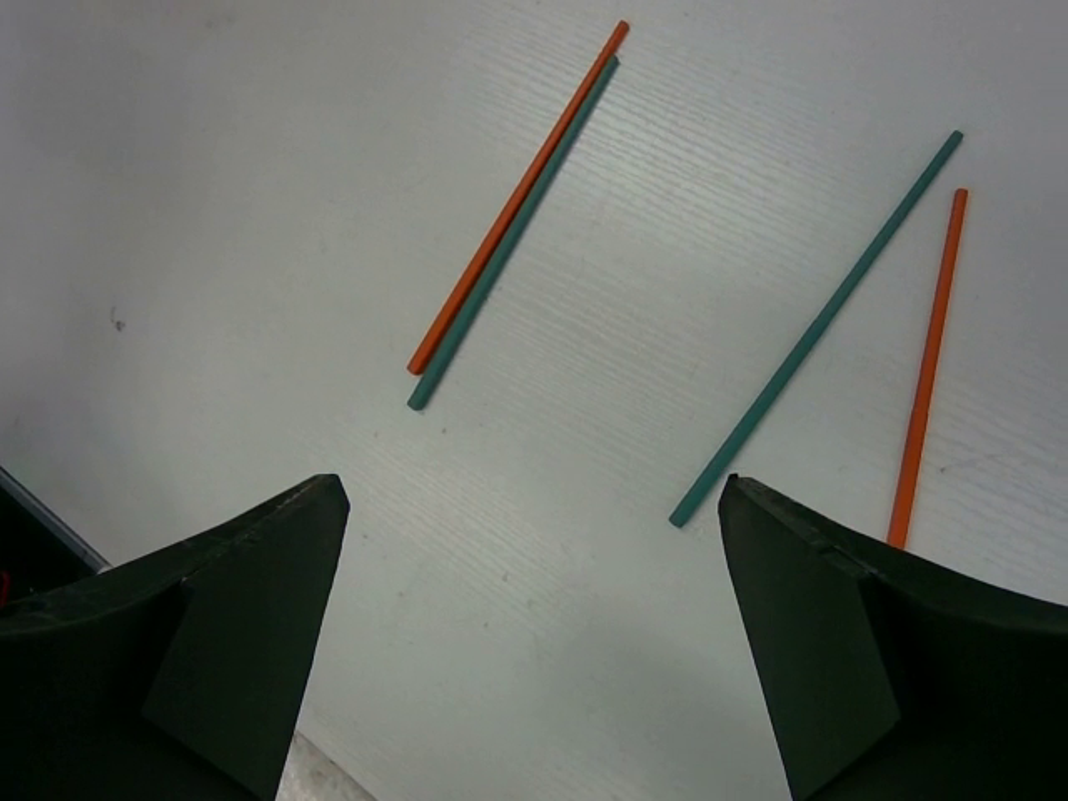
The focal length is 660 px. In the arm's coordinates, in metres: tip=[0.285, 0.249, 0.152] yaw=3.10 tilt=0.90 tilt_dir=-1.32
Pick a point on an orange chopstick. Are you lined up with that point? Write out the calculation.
Orange chopstick: at (518, 196)
Where the gripper would land if lowered vertically: (649, 444)
Offset right in the picture ≈ -0.060 m
Offset up in the picture ≈ 0.115 m
Picture right, in the arm's axes = (cos(yaw), sin(yaw)) = (cos(3.10), sin(3.10)) = (-0.999, 0.042)
Picture up, in the arm's axes = (-sin(yaw), cos(yaw)) = (-0.042, -0.999)
Move = offset right * picture right + offset up * picture up = -0.060 * (-0.999, 0.042) + 0.115 * (-0.042, -0.999) = (0.055, -0.117) m
Goal = tip + move = (0.285, 0.249) + (0.055, -0.117) = (0.340, 0.132) m
Length of the move = sqrt(0.055^2 + (-0.117)^2) = 0.129 m
Lined up (within 0.02 m)? 0.129 >= 0.02, so no
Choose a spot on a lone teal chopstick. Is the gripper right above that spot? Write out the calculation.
Lone teal chopstick: at (820, 329)
Where the gripper would land if lowered vertically: (649, 444)
Offset right in the picture ≈ 0.069 m
Offset up in the picture ≈ 0.047 m
Picture right, in the arm's axes = (cos(yaw), sin(yaw)) = (cos(3.10), sin(3.10)) = (-0.999, 0.042)
Picture up, in the arm's axes = (-sin(yaw), cos(yaw)) = (-0.042, -0.999)
Move = offset right * picture right + offset up * picture up = 0.069 * (-0.999, 0.042) + 0.047 * (-0.042, -0.999) = (-0.071, -0.044) m
Goal = tip + move = (0.285, 0.249) + (-0.071, -0.044) = (0.214, 0.205) m
Length of the move = sqrt((-0.071)^2 + (-0.044)^2) = 0.084 m
Lined up (within 0.02 m)? 0.084 >= 0.02, so no
